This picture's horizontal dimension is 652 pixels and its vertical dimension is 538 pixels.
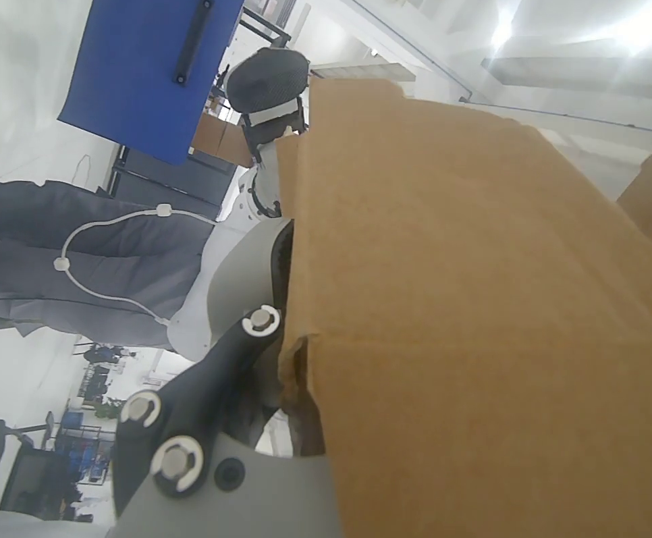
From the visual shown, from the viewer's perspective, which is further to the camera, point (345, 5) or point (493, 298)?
point (345, 5)

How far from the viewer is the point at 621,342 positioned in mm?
73

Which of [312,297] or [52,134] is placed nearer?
[312,297]

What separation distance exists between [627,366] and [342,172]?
81 millimetres

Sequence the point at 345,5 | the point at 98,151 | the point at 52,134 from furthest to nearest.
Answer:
the point at 345,5, the point at 98,151, the point at 52,134

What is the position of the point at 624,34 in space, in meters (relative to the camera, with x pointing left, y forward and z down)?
(-3.506, 3.501, -2.713)

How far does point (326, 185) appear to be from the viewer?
0.092m

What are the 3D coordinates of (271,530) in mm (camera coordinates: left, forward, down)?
(9, 52, 42)

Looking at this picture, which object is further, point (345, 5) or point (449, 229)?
point (345, 5)

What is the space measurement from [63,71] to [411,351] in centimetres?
54.0

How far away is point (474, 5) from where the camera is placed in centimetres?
491.0

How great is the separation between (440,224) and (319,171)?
1.46 inches

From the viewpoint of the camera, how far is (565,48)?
13.678 ft

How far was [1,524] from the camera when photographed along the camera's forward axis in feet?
0.918

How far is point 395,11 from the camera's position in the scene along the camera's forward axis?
4.968 m

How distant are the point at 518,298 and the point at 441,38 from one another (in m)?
6.702

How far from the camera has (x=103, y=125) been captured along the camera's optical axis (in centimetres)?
48.5

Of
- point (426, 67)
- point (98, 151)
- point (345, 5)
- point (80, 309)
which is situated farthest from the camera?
point (426, 67)

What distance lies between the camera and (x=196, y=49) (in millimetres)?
477

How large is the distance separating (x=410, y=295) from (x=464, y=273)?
0.016 meters

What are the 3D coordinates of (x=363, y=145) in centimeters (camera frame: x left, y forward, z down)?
(-1.2, 10.4, -4.0)

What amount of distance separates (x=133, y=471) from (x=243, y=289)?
5.1cm

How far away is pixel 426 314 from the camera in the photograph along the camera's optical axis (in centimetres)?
7.0
